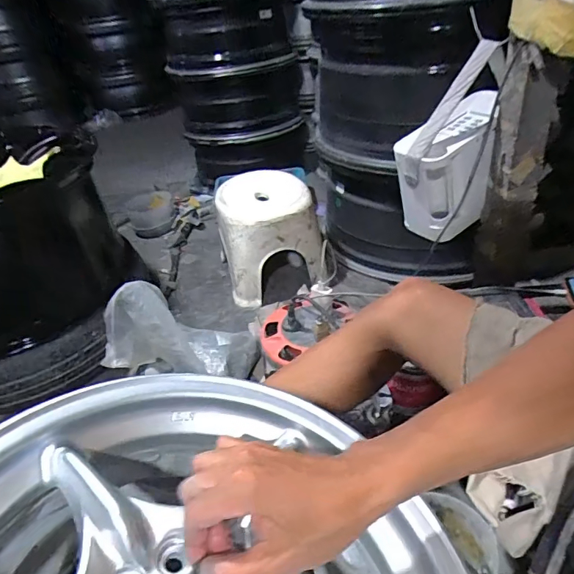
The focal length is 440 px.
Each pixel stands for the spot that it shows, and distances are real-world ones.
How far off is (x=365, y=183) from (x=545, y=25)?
46.1cm

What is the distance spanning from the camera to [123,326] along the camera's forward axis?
76.3 cm

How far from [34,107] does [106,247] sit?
1455mm

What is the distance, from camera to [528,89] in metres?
0.59

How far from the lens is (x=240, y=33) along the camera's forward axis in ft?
3.80

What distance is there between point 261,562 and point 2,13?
6.342ft

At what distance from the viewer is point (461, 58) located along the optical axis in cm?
78.5

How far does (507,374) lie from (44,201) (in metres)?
0.89

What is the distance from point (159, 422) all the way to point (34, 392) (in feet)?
1.82

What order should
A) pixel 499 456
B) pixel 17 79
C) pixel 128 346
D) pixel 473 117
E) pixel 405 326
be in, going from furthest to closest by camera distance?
pixel 17 79
pixel 128 346
pixel 473 117
pixel 405 326
pixel 499 456

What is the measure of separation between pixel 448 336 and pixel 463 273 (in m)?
0.52

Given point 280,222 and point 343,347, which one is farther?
point 280,222

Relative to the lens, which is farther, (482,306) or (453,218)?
(453,218)

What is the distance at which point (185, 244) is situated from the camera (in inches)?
50.43

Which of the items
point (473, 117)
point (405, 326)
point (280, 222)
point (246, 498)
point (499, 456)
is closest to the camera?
point (246, 498)

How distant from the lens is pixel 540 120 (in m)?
0.62

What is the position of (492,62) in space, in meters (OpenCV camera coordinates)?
(0.294, -0.320, 0.632)

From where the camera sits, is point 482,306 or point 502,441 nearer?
point 502,441

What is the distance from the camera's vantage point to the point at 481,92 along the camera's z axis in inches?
26.37

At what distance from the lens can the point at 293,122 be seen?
1.42m

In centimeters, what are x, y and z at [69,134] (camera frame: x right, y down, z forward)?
(-45.4, -31.8, 92.4)

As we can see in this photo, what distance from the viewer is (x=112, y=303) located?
751 millimetres

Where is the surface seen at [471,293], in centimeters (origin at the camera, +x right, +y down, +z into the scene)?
(31.5, 1.1, 75.7)
